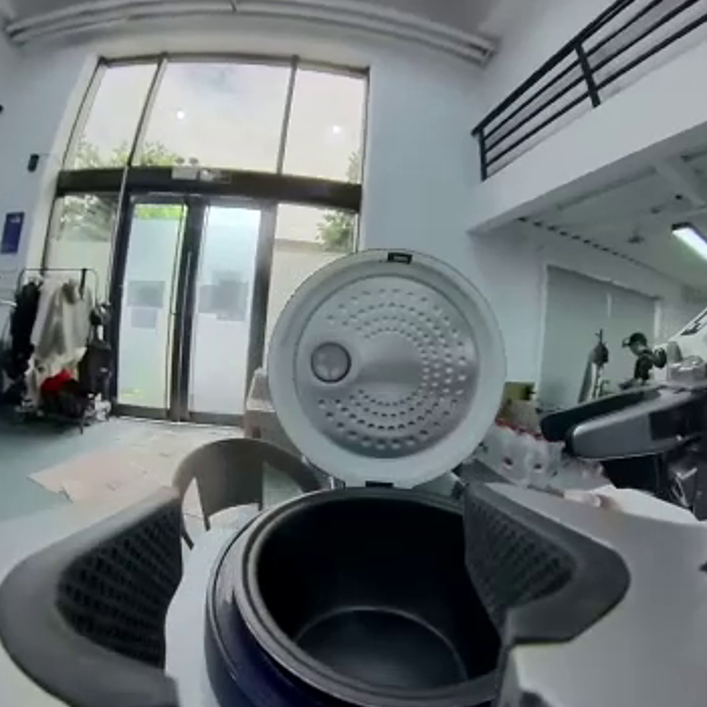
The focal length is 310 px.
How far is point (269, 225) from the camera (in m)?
3.437
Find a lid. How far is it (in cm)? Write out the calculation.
Position in the image: (384, 362)
Opposite edges: (267, 368), (503, 368)
Apparent size = 503 - 267 = 236 px
Actual size ≈ 29.9 cm
Depth = focal length × actual size / apparent size = 310 × 29.9 / 236 = 39.3 cm
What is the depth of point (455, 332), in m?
0.376
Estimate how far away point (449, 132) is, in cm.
345.4
